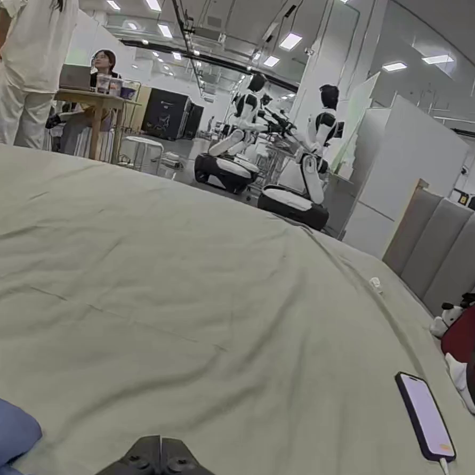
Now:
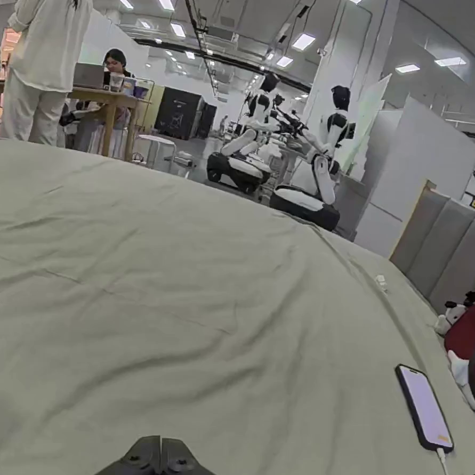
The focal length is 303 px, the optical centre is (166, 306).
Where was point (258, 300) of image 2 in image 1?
[254, 311]
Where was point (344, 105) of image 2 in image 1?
[333, 104]
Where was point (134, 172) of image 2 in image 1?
[121, 176]
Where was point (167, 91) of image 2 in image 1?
[153, 92]
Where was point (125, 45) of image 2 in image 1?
[112, 46]
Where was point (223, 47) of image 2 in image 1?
[209, 47]
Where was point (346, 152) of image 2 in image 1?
[334, 151]
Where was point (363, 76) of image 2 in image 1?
[350, 75]
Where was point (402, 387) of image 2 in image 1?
[403, 395]
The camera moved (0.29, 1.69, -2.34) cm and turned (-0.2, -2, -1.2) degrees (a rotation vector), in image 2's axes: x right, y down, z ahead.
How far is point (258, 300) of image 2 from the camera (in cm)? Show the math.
Same point in image 1: (254, 311)
Lens distortion: small
With the camera's turn undone = (254, 311) rotated by (0.2, 2, 1.2) degrees = (265, 312)
Shift in y = 312 − 300 = 12 px
Pixels from centre = 312 − 306 = 6 px
Depth = (focal length × move down − pixels from centre × move ahead) / shift = (303 × 1.69 − 6 × (-2.34)) / 12 = (512.07 − (-14.04)) / 12 = 526.11 / 12 = 43.8 cm
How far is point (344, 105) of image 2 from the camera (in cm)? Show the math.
Same point in image 1: (333, 104)
Lens distortion: too large to triangulate
Depth ≈ 211.6 cm
